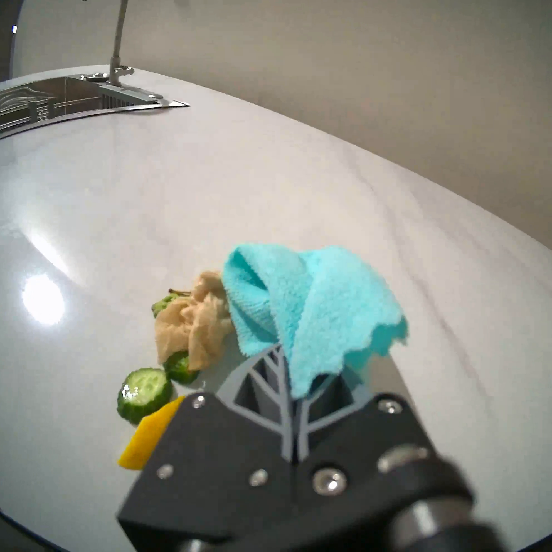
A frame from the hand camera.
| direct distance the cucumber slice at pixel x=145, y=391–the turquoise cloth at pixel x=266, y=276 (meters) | 0.085 |
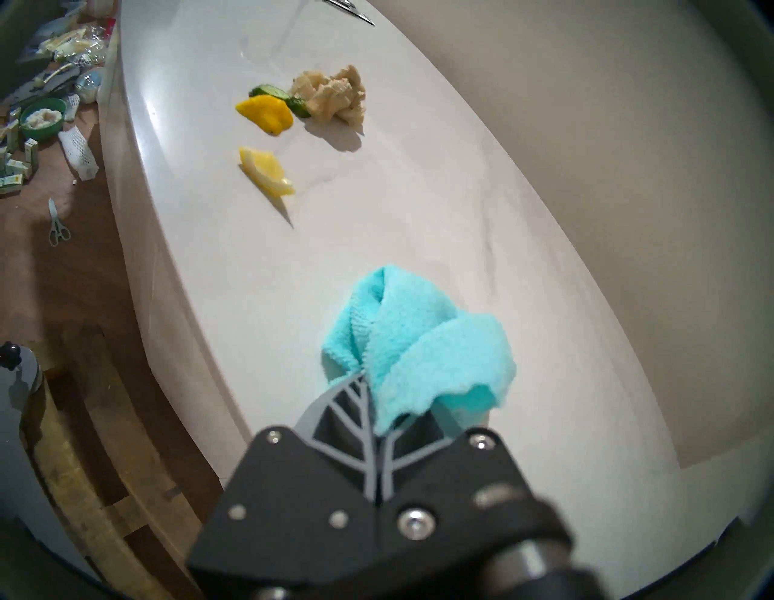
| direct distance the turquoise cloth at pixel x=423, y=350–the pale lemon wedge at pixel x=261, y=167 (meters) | 0.125 |
